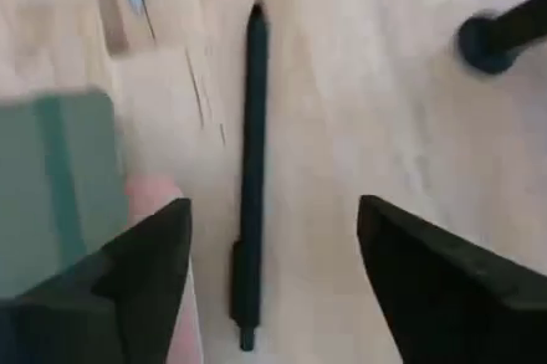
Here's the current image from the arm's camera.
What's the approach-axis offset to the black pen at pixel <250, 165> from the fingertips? That'd be 6.0 cm.
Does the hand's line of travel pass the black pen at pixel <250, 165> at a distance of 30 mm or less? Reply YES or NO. YES.
